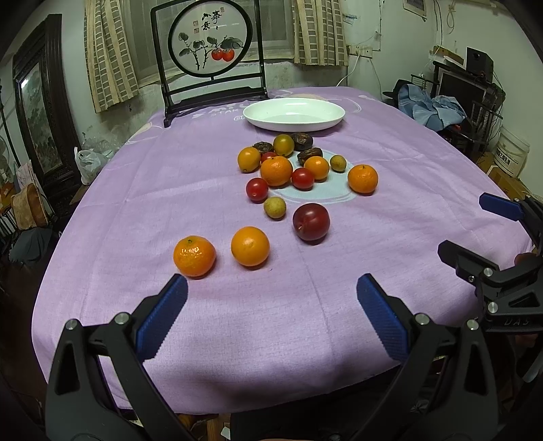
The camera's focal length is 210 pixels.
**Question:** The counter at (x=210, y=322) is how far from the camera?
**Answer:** 0.152 m

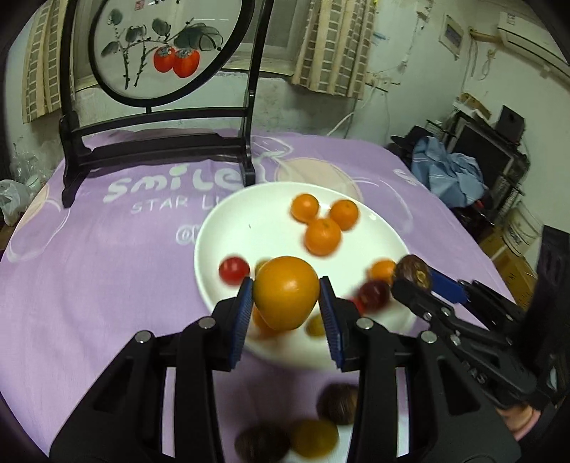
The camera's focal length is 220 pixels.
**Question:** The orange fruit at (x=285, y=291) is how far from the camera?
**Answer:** 0.099 m

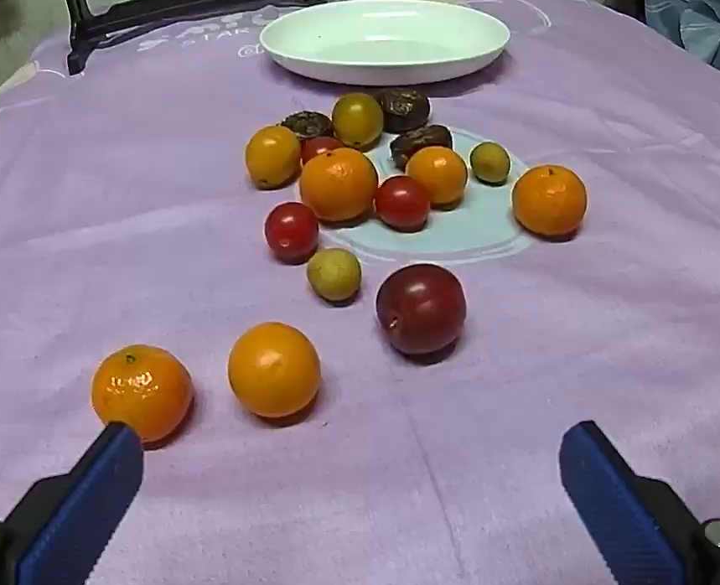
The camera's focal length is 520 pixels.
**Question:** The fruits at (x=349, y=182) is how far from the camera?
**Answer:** 0.272 m

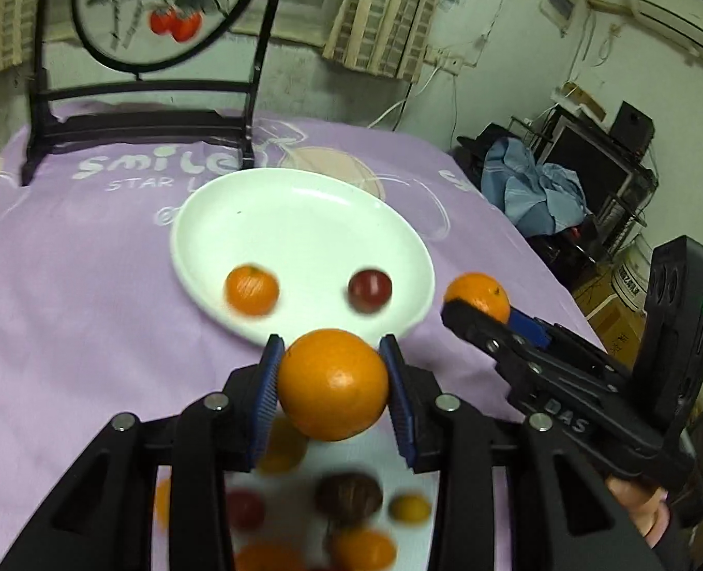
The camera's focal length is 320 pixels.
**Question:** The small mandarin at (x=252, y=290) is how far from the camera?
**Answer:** 0.219 m

